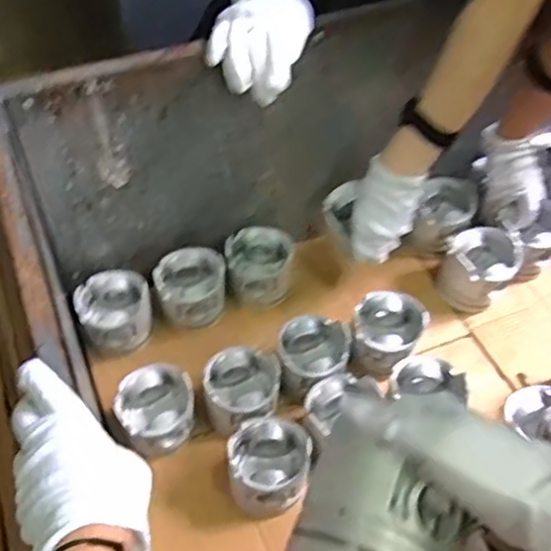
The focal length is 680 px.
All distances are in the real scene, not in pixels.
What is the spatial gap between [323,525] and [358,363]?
54.6 centimetres

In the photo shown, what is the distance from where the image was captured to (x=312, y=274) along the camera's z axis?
1.012 meters

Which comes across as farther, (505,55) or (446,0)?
(446,0)

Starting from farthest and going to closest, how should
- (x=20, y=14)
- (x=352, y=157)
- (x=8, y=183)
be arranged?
(x=20, y=14), (x=352, y=157), (x=8, y=183)

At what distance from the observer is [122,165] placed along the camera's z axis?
2.657 ft

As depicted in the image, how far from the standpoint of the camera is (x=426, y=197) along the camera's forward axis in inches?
40.59

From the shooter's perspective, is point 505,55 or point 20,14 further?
point 20,14

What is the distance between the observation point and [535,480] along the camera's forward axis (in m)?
0.346

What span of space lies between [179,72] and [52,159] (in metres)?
0.176

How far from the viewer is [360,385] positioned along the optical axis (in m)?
0.836

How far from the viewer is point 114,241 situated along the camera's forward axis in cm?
91.3

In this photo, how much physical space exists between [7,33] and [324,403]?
1700 mm

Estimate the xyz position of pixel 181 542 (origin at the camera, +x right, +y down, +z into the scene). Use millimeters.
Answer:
(-108, 308, 775)

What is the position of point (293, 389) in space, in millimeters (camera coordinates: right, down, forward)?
(23, 147, 874)

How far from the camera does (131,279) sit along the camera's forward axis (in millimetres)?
915

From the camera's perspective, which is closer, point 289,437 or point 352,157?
point 289,437

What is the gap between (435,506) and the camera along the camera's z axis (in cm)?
38.4

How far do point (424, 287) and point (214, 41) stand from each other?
0.470m

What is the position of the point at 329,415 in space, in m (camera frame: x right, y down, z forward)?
(0.065, 0.169, 0.823)

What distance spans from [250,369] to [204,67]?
0.370 metres

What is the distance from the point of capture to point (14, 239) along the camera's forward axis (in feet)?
1.894

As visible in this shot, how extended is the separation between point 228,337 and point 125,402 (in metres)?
0.203

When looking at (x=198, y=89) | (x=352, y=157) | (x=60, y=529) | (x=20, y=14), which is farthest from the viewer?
(x=20, y=14)
